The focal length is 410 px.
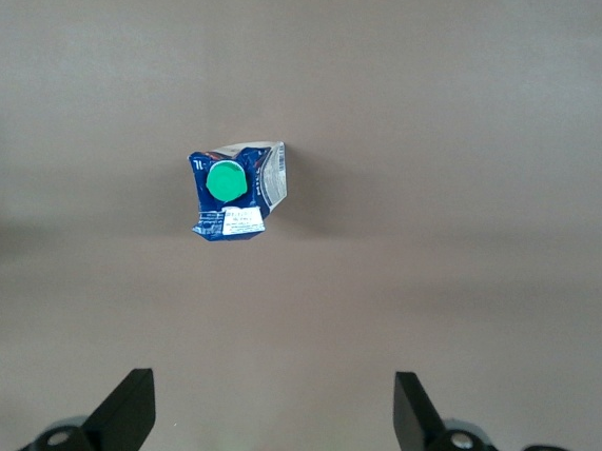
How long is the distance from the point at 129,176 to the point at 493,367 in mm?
581

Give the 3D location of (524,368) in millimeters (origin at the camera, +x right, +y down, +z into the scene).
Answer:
(327, 209, 585)

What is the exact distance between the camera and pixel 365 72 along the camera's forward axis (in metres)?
0.501

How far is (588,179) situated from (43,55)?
0.710 m

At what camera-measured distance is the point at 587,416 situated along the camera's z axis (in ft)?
1.963

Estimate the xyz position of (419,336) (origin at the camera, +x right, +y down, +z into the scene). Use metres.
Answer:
(0.170, 0.160, 0.580)

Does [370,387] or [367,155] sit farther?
[370,387]

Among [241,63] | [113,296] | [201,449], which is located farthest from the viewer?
[201,449]

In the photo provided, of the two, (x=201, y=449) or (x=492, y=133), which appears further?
(x=201, y=449)

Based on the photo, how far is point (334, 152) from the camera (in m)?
0.525

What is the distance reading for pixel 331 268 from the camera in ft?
1.843

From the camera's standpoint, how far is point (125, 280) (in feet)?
1.901

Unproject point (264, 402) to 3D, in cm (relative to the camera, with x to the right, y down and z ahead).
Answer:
(-5.6, 27.0, 61.7)

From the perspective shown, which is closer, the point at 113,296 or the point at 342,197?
the point at 342,197

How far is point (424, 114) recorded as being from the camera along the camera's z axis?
1.671 ft

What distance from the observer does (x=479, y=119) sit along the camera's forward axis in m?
0.508

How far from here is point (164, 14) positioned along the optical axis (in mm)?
496

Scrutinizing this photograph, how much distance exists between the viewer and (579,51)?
0.484 meters

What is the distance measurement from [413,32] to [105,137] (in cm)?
40.9

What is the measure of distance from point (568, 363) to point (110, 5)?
30.71 inches

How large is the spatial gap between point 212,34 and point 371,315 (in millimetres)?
423

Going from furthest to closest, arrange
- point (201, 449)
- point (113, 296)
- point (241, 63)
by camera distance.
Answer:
point (201, 449) → point (113, 296) → point (241, 63)

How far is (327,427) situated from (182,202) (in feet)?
1.324
